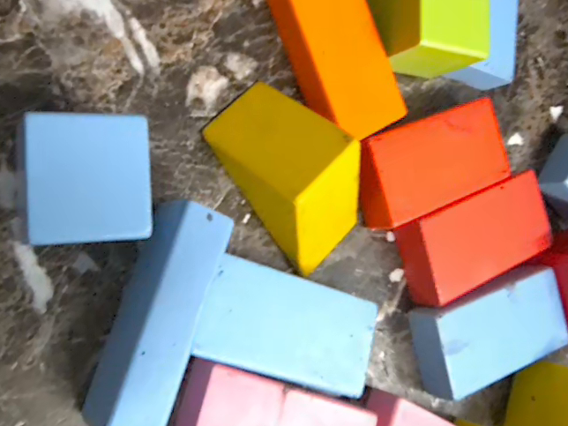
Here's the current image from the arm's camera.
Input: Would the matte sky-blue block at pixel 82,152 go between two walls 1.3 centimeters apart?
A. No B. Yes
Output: A
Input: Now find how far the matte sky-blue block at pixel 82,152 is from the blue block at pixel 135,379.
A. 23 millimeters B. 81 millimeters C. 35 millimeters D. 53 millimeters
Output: D
